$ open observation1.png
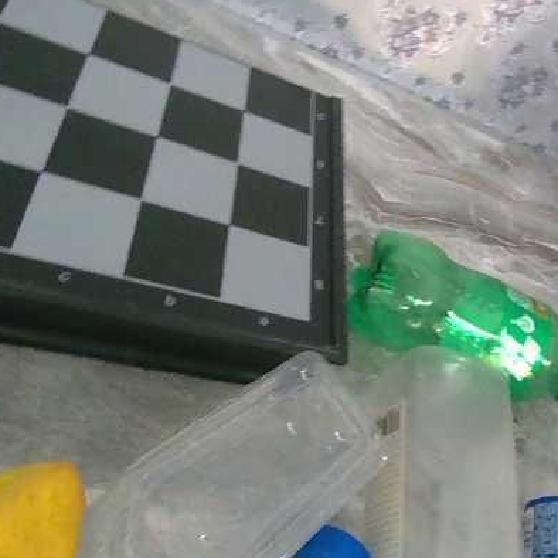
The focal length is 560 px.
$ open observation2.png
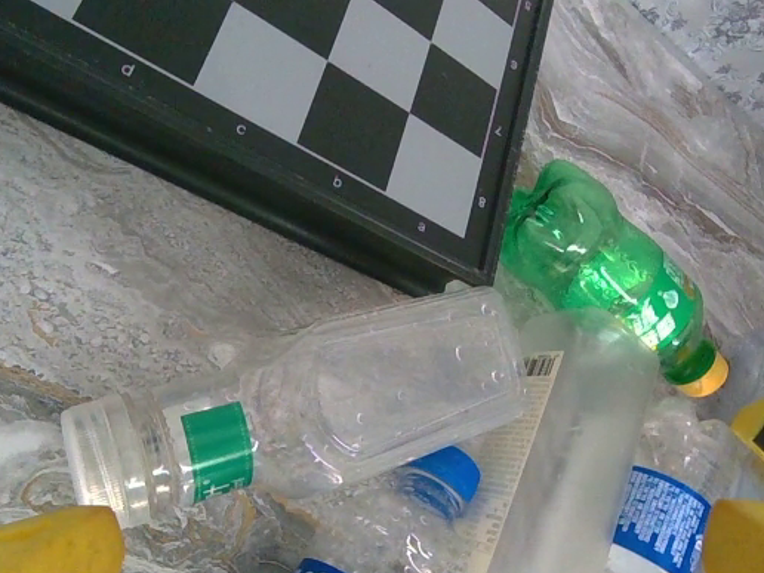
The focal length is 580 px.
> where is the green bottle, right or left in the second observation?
right
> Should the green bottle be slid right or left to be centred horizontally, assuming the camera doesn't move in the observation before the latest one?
left
